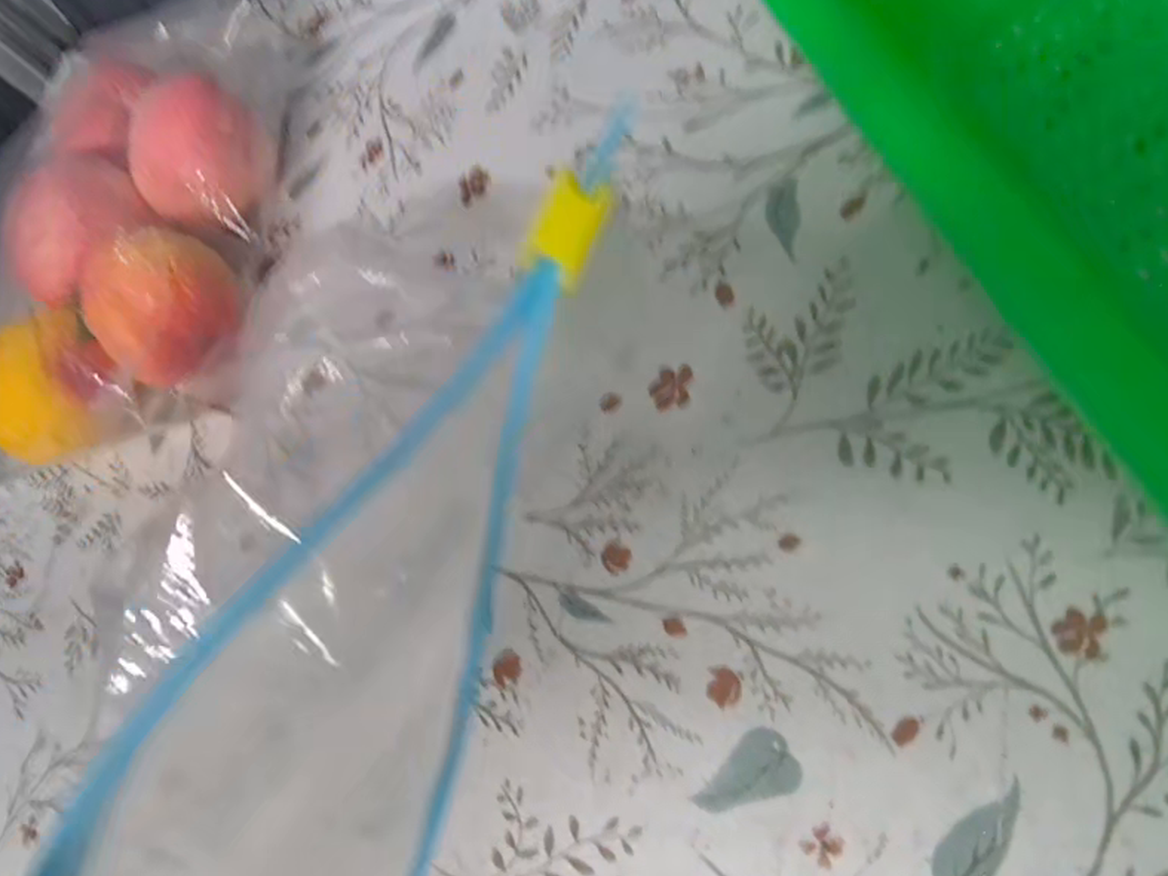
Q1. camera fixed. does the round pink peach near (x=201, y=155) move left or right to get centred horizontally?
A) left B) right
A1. B)

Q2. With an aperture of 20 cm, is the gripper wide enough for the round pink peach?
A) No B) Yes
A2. B)

